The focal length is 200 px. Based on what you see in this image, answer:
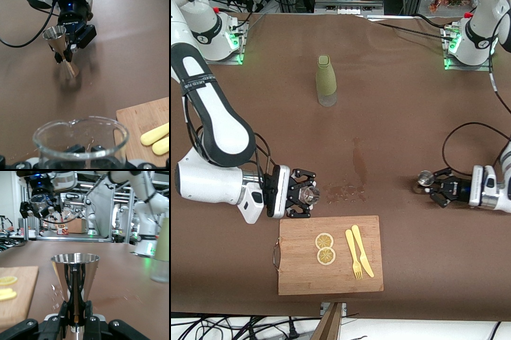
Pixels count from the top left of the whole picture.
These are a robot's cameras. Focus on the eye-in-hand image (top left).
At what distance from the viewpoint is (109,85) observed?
1.587 ft

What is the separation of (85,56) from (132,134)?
302 mm

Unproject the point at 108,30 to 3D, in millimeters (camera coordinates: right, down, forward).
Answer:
(80, -180, 655)

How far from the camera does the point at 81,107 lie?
462 mm

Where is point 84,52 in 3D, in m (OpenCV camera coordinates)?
(0.000, -0.098, 0.605)

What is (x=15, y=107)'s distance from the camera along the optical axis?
522 mm

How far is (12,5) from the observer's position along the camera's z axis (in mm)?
1079

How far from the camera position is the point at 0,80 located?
624mm

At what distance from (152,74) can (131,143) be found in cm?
19.2

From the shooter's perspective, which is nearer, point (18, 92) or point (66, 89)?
point (66, 89)

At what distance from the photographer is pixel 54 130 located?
20.0cm

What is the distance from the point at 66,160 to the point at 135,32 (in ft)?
1.87

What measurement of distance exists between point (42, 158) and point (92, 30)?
0.40 meters

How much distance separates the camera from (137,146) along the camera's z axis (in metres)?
0.34

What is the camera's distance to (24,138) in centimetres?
44.9

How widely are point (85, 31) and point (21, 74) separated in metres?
0.26

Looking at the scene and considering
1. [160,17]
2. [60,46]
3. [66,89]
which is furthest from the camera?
[160,17]

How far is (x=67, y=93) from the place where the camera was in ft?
1.66

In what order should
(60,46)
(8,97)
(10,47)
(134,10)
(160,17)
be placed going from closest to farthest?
(60,46) → (8,97) → (160,17) → (134,10) → (10,47)

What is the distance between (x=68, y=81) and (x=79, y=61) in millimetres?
78

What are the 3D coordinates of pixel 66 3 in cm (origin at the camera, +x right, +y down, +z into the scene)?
(-4.3, -19.3, 47.4)

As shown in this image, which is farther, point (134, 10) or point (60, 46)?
point (134, 10)
